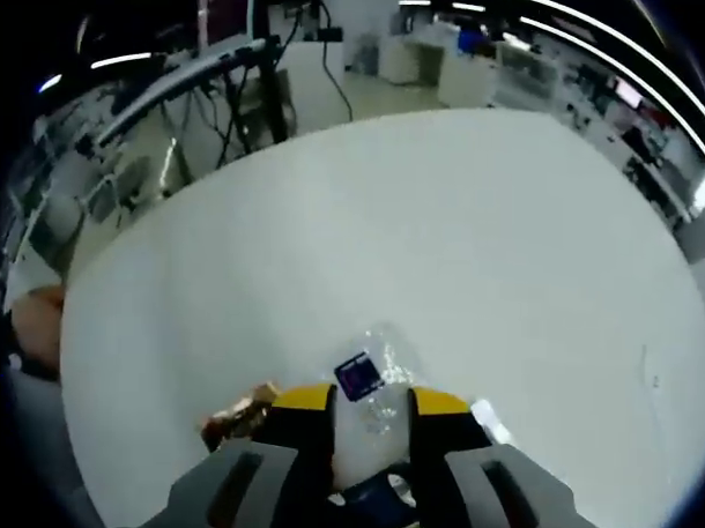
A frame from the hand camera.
**Question:** How far is the blue label @ (358, 377) away from the gold-brown sachet @ (242, 416) (centimetres)?
**Answer:** 7.3 cm

**Question:** So which is further, the spot at (344, 443) or the spot at (393, 192)?
**Answer:** the spot at (393, 192)

**Question:** please estimate depth for the gold-brown sachet @ (242, 416)
Answer in centimetres.
**Answer:** 10.9 cm

**Question:** distance from camera to the spot at (467, 164) (centimetres)?
**Answer:** 23.3 cm

